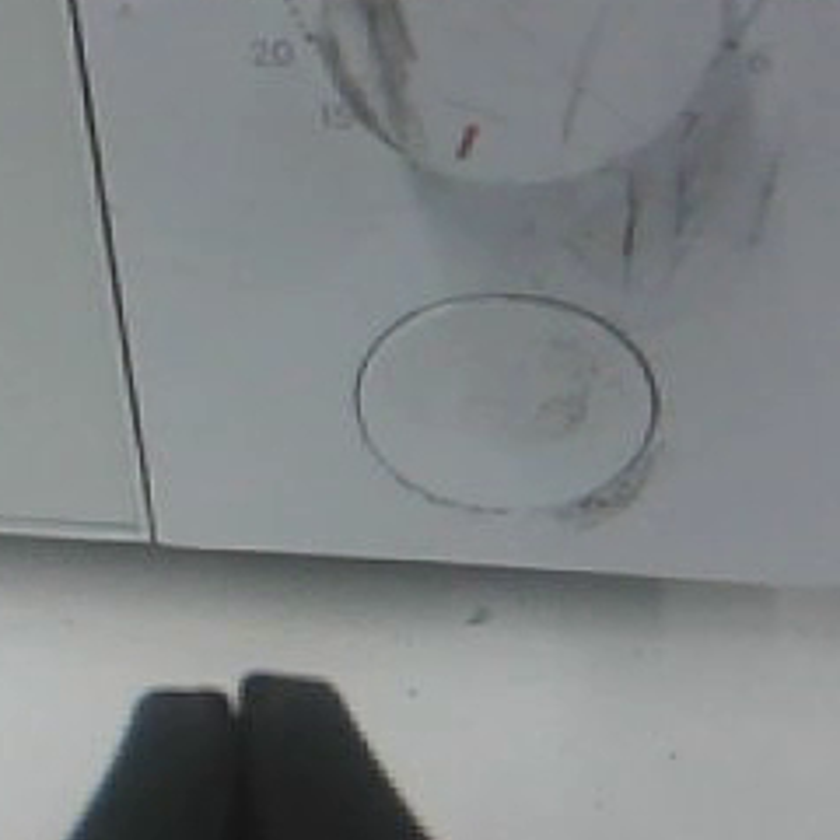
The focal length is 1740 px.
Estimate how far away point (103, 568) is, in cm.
26.0
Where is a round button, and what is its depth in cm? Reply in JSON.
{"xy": [502, 404], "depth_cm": 21.1}
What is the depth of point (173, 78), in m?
0.19
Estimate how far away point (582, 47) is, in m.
0.16
